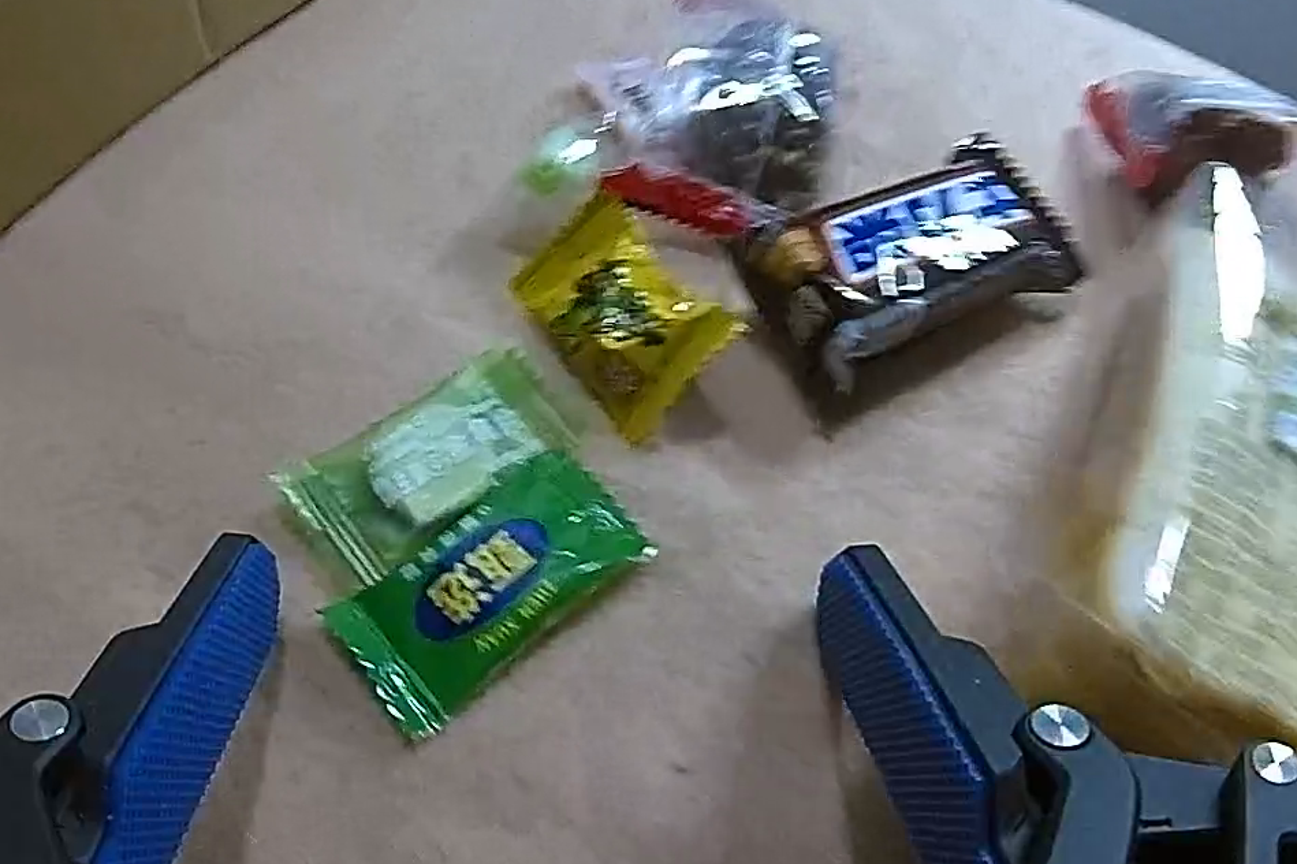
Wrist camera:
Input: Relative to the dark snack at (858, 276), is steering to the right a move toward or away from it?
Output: toward
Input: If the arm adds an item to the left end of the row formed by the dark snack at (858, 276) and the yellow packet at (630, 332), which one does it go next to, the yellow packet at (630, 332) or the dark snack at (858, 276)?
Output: the yellow packet
